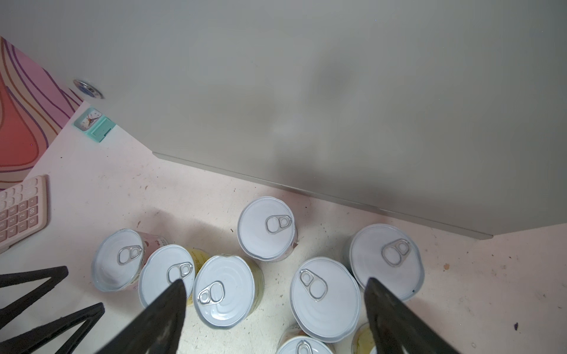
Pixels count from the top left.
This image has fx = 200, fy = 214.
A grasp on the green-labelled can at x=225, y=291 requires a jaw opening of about 7.6 cm.
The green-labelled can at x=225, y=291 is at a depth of 23.1 cm.
